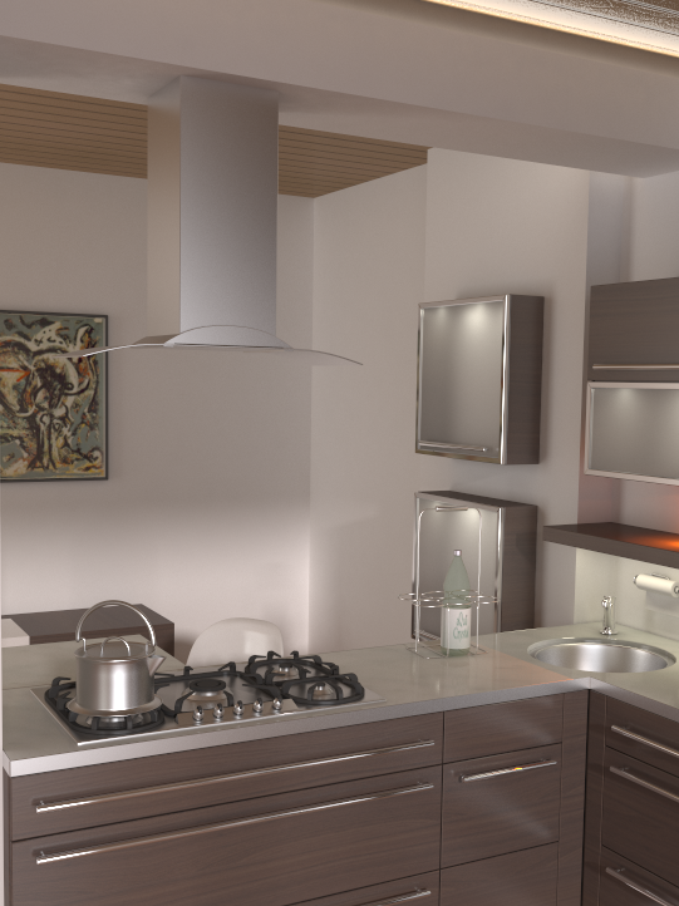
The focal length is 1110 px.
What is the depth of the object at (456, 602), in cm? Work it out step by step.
Endpoints: (456, 549), (456, 654)
True span ≈ 32.1 cm
Span in pixels = 654 - 549 = 105 px
Depth = focal length × true span / span in pixels = 1110 × 32.1 / 105 = 339.3 cm
